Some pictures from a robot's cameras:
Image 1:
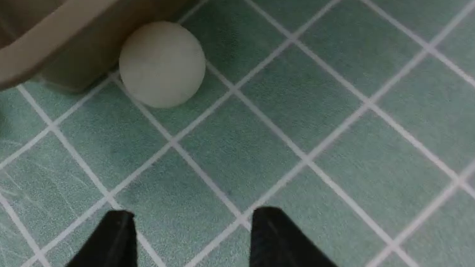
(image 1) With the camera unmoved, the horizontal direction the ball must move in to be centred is right.
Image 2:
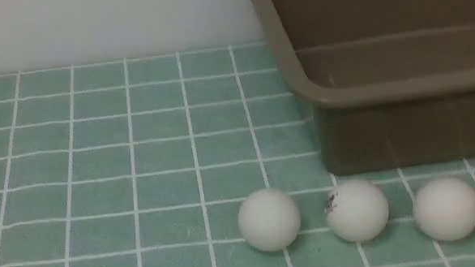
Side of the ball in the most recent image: right.
